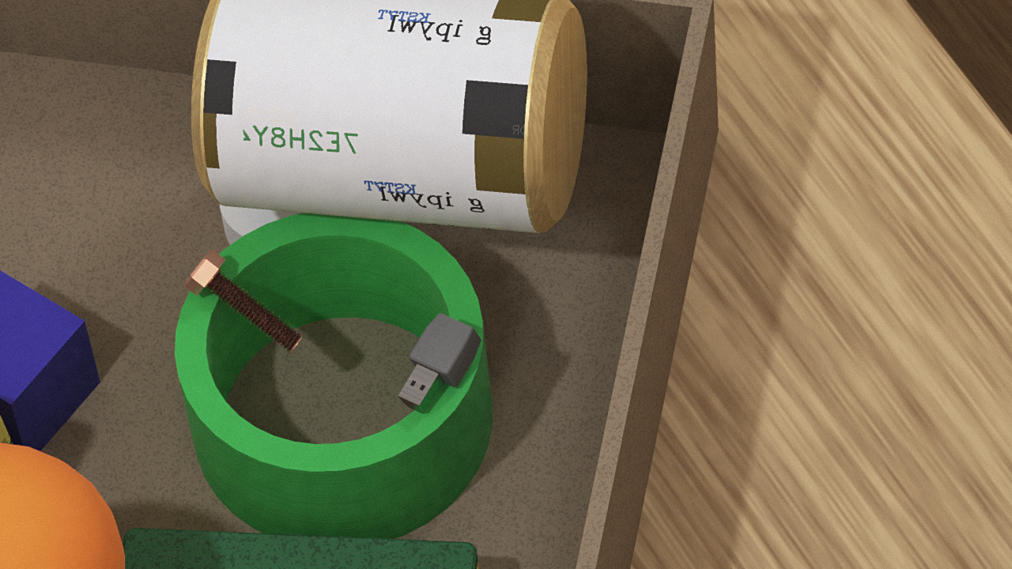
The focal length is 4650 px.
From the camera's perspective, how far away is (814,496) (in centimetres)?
144.8

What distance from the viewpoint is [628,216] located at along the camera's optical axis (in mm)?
1505

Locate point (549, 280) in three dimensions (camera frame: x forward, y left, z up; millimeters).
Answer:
(1494, -14, 1)

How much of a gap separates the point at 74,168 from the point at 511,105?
0.647ft

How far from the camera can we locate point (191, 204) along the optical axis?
1518 millimetres

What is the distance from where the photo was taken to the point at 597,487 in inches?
53.85

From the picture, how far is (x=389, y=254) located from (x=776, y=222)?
0.14 m

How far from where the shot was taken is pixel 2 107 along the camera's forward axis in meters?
1.54

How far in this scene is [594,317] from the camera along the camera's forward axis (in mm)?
1485

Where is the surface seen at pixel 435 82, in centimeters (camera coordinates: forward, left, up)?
(140.0, 2.1, 6.1)

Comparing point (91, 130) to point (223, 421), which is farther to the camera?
point (91, 130)

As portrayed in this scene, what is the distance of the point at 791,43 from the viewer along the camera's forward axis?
154.3 centimetres

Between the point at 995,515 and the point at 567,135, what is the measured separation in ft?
0.58

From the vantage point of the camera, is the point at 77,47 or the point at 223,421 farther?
the point at 77,47

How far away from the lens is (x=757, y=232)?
150.3cm

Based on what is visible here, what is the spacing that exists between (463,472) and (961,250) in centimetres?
18.1

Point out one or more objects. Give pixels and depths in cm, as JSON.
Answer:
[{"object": "plug", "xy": [439, 360], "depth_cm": 140.9}]

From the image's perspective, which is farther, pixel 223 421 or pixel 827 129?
pixel 827 129
